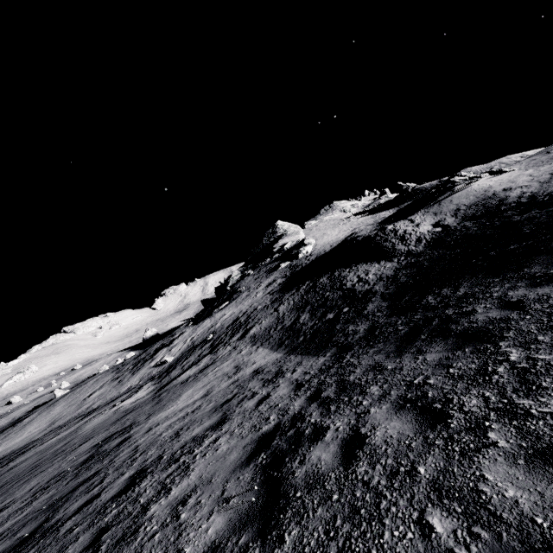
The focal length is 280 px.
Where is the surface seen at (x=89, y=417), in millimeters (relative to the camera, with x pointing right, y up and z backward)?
(-12559, -9484, -18562)

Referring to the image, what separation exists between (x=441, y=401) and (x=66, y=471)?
11.3 metres

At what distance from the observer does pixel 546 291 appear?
4.97 metres

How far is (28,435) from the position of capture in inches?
942

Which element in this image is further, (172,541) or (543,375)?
(172,541)

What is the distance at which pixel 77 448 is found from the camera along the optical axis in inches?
438

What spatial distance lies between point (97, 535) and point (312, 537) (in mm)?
3890

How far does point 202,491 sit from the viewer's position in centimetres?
417

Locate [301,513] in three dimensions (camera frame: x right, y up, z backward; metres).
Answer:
(0.26, -2.41, -2.81)

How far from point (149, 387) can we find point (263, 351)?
1166cm

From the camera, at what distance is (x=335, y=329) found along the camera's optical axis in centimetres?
1112

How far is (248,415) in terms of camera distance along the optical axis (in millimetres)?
6617

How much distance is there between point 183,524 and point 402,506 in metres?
2.88

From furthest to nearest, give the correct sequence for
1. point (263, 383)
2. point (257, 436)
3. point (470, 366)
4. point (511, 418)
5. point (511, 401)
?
1. point (263, 383)
2. point (257, 436)
3. point (470, 366)
4. point (511, 401)
5. point (511, 418)

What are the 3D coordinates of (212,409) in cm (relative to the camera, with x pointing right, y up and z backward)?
(-195, -408, -851)

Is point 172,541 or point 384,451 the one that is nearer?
point 384,451

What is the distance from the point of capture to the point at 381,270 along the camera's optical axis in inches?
658

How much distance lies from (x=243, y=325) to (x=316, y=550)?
69.1 feet

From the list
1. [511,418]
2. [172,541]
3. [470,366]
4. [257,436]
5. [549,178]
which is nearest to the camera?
[511,418]

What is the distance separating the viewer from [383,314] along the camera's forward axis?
32.8ft

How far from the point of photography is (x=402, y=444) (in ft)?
10.1

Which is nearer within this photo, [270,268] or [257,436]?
[257,436]

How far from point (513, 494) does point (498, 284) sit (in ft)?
19.8
